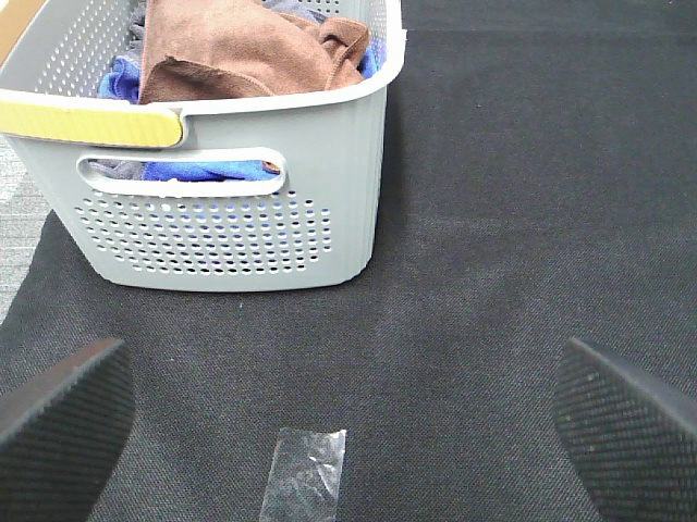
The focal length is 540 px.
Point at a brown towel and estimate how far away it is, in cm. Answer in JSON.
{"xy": [245, 50], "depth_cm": 48.5}
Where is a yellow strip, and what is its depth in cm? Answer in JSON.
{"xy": [88, 122], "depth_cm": 28.4}
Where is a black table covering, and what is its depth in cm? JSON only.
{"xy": [523, 218], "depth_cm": 48.0}
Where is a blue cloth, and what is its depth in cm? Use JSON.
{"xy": [206, 172], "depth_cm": 38.5}
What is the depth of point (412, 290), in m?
0.43
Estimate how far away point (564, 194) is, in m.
0.50
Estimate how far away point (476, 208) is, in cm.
48.9
